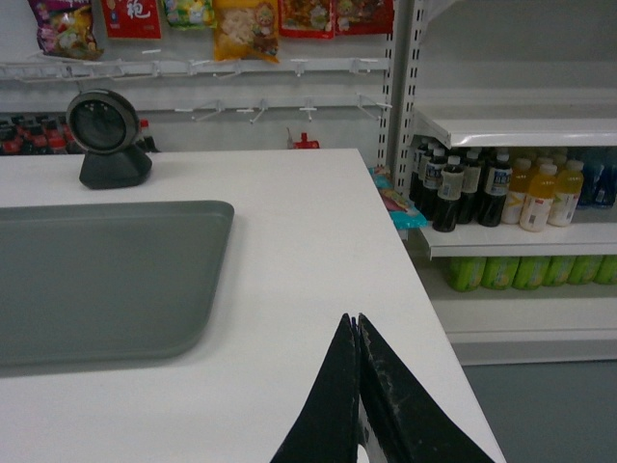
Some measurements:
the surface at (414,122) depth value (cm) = 116.8
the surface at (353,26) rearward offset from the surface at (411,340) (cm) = 73.2
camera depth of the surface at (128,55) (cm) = 105.9
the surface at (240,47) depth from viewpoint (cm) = 103.7
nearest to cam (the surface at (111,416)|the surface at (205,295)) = surface at (111,416)
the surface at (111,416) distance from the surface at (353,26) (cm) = 107.7
